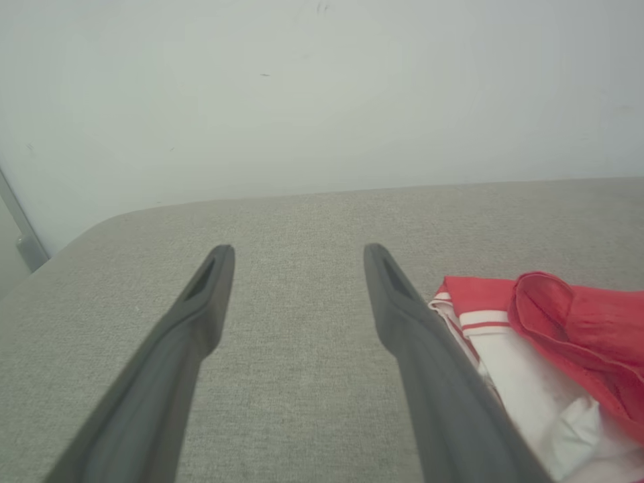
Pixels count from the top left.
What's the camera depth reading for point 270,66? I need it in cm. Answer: 55.6 cm
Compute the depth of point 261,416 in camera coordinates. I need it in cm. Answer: 20.8 cm
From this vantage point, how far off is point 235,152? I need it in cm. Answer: 64.0 cm
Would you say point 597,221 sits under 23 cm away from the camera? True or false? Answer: false
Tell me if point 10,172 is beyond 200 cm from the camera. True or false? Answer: false
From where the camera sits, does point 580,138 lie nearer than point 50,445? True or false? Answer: false
